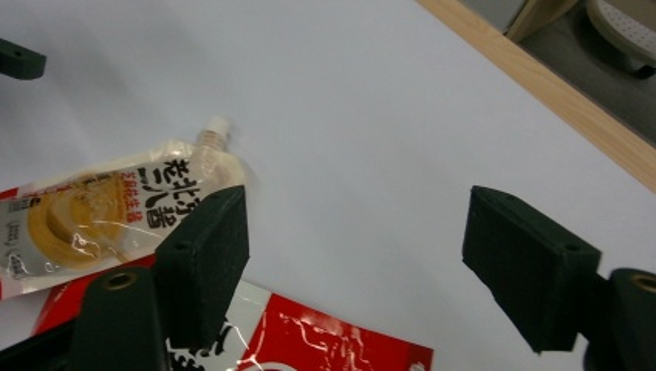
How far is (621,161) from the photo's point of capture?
0.339m

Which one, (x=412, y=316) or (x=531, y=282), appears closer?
(x=531, y=282)

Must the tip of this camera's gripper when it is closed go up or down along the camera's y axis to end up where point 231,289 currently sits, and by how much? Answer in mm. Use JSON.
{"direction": "down", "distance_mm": 20}

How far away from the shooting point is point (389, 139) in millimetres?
288

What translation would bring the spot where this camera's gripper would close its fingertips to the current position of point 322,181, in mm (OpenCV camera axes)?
(-12, -9, 147)

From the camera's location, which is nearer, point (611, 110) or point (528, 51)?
point (611, 110)

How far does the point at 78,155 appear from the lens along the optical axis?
0.243m

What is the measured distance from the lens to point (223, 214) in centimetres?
8.3

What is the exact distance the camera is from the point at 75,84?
27.5 cm

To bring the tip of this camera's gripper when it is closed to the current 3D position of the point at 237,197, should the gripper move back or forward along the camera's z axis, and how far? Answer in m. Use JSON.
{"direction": "back", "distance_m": 0.019}

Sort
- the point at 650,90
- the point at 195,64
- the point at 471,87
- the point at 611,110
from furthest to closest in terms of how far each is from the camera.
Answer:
1. the point at 650,90
2. the point at 611,110
3. the point at 471,87
4. the point at 195,64

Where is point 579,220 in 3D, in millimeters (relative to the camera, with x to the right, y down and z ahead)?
(206, 29, 272)

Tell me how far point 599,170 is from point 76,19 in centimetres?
50.3

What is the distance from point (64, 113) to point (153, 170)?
0.094m

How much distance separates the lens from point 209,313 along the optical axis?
0.073m

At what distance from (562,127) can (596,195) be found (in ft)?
0.246

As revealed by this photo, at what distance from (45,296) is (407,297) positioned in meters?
0.220

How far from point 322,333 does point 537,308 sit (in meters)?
0.150

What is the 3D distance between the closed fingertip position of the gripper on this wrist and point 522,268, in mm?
52

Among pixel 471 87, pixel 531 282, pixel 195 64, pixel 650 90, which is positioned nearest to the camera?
pixel 531 282

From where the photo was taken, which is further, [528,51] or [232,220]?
[528,51]

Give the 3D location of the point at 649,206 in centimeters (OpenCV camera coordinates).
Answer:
(27.8, 1.9, 28.9)

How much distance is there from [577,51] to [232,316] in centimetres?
181.5

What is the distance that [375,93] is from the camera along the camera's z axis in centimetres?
31.3

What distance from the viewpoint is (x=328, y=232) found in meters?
0.239

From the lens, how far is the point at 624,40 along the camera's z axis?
4.470 feet

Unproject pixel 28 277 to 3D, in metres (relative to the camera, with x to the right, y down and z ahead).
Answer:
(-0.158, 0.049, 0.177)
